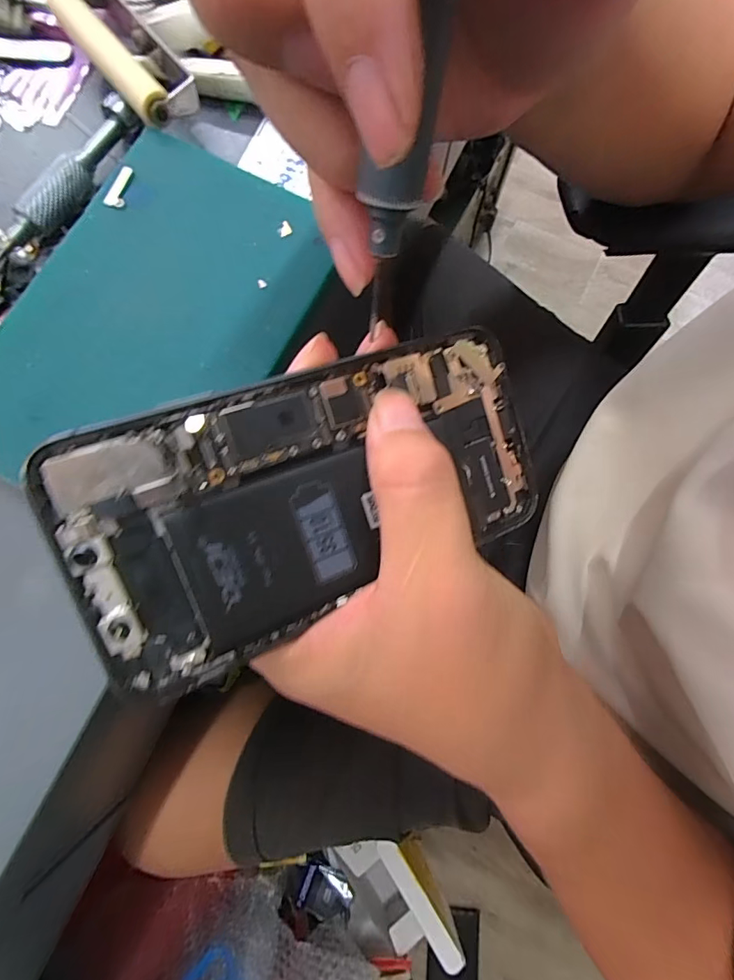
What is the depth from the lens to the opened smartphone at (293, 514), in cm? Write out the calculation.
Opposite edges: (65, 580), (527, 455)
True size across the line of sight ≈ 15.1 cm
Size in pixels = √((527 - 65)² + (580 - 455)²) = 479 px
Focal length ≈ 440 px
Distance from the camera = focal length · true size / size in pixels = 440 · 15.1 / 479 = 13.9 cm
